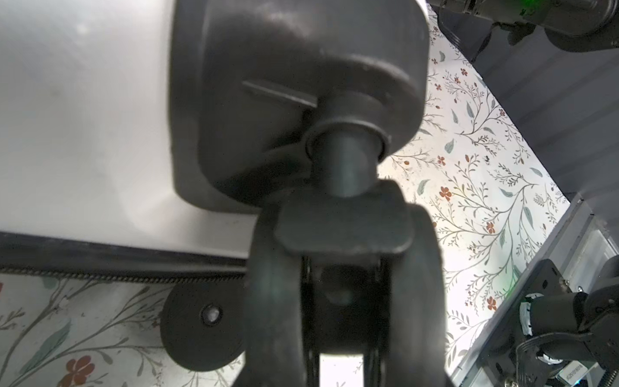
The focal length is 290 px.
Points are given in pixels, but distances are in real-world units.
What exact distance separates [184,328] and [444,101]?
430mm

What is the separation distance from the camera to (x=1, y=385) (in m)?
0.19

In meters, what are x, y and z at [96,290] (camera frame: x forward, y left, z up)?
(0.214, 0.140, -0.059)

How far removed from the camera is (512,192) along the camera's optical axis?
0.41 meters

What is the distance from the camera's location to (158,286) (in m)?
0.23

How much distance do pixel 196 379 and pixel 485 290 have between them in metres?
0.30

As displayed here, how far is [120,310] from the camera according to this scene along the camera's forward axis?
0.703ft

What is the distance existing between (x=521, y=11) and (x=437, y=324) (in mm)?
294

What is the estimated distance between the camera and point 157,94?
6.3 centimetres

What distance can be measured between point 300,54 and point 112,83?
0.04 m

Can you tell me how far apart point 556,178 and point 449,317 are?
0.42m

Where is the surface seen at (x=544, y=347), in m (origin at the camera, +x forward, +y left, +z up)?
(0.292, -0.252, -0.154)

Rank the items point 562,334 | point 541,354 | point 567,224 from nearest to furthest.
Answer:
1. point 562,334
2. point 541,354
3. point 567,224

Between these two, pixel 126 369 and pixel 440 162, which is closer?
pixel 126 369

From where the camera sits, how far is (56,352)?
0.20 m

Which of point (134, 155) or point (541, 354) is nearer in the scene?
point (134, 155)

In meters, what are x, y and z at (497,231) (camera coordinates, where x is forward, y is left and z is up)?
(0.368, -0.253, -0.047)

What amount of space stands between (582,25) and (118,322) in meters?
0.38

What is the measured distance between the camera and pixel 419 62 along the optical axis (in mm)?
63

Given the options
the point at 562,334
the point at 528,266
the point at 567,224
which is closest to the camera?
the point at 562,334

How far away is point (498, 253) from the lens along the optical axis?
355 millimetres

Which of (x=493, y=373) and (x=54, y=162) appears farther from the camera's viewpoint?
(x=493, y=373)

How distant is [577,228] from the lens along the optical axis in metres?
0.44
